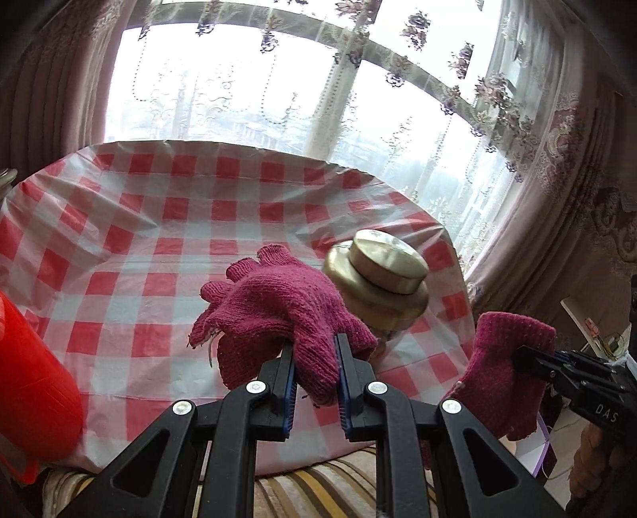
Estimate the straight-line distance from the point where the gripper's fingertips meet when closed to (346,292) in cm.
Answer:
12.3

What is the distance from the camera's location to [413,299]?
0.26 metres

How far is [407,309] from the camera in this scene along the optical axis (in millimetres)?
248

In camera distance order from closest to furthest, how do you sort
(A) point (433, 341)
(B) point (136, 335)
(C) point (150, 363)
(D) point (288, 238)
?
(C) point (150, 363) < (B) point (136, 335) < (A) point (433, 341) < (D) point (288, 238)

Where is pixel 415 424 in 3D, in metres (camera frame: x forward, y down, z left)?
(0.062, 0.047, -0.032)

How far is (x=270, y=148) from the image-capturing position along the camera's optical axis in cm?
59.6

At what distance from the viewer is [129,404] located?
0.19 m

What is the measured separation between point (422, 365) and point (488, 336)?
252mm

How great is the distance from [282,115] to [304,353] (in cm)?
63.7

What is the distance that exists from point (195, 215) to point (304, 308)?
47.7 centimetres

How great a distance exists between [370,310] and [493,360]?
132 millimetres

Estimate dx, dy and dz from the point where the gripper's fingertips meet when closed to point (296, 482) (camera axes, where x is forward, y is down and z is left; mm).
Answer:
(41, 163, 16)

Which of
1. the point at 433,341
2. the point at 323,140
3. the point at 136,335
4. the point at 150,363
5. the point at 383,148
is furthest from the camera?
the point at 383,148

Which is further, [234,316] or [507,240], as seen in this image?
[507,240]

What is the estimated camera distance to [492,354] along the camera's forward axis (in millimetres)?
135

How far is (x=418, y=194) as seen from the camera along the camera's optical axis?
0.82 metres

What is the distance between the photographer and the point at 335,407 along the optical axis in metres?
0.28

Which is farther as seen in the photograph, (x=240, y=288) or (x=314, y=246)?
(x=314, y=246)

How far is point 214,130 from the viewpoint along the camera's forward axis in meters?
0.53

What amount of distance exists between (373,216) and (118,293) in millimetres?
545

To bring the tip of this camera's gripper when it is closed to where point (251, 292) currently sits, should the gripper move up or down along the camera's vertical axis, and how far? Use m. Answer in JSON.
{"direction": "up", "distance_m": 0.026}

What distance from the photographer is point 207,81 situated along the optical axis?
43.6 centimetres

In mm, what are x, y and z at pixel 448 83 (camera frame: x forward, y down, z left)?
(545, -646, -452)

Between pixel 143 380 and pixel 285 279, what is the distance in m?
0.24

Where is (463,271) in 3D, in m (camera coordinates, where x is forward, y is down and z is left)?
(1.198, -0.021, -0.839)

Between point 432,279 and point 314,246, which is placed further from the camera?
point 314,246

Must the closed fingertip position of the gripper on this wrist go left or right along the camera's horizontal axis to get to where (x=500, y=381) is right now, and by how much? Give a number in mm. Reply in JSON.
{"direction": "right", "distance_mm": 127}
